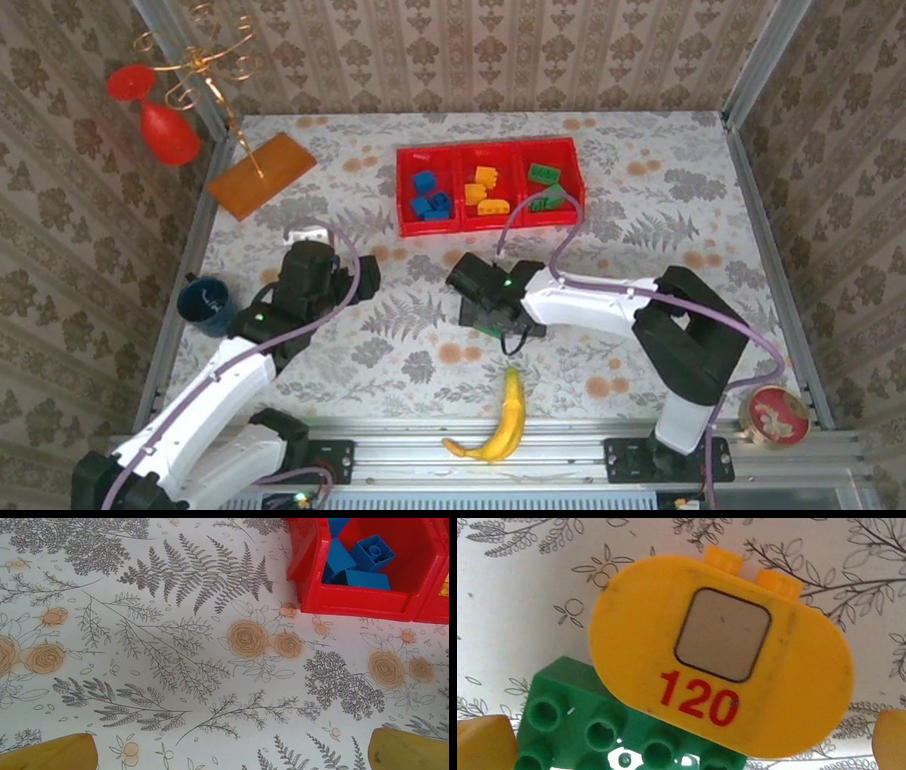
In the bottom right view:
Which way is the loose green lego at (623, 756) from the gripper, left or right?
Left.
